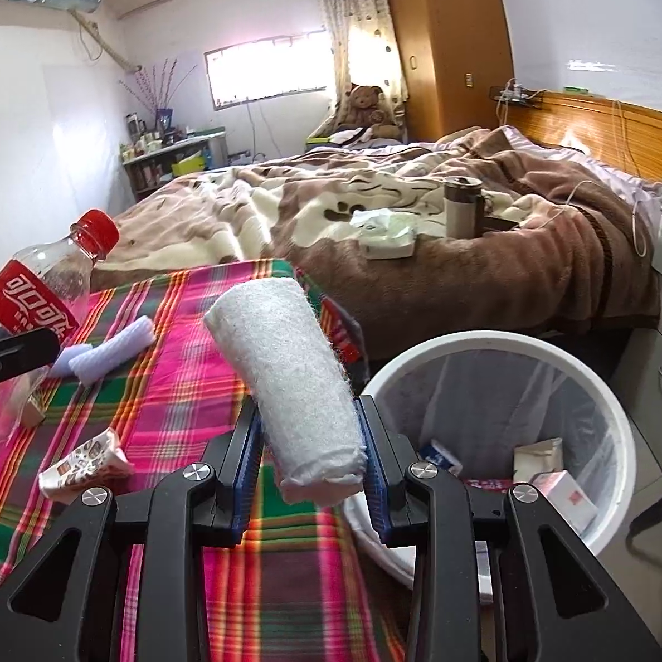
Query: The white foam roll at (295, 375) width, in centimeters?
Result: 3.1
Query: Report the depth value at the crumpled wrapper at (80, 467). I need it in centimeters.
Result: 21.3
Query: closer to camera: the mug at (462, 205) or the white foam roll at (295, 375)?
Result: white foam roll
